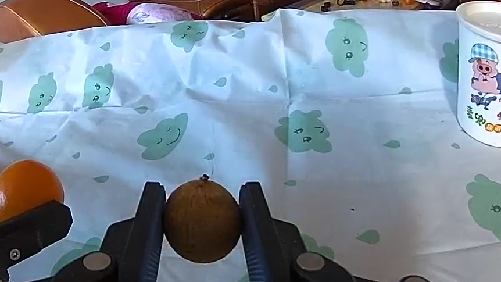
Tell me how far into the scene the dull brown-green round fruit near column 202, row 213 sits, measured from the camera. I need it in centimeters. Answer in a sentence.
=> The distance between the lens and the dull brown-green round fruit near column 202, row 213 is 10.5 cm.
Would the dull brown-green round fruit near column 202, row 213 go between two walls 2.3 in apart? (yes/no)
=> Yes.
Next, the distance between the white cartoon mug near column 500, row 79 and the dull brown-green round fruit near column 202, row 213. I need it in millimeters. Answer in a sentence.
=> The dull brown-green round fruit near column 202, row 213 lies at a distance from the white cartoon mug near column 500, row 79 of about 235 mm.
